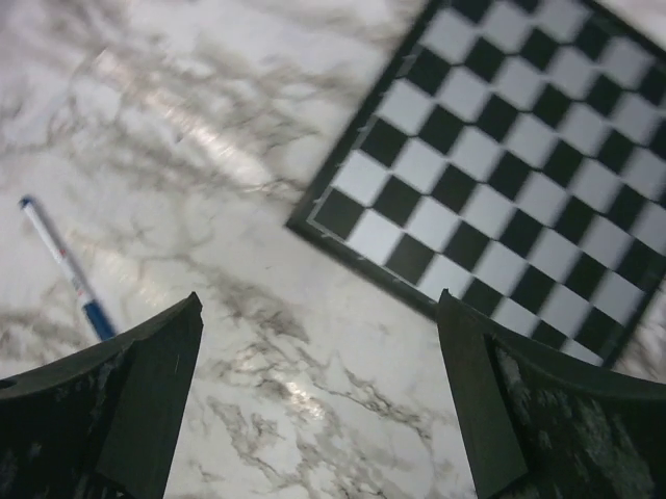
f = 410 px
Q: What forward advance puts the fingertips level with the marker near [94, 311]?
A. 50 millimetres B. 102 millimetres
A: B
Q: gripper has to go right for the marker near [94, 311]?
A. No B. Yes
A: A
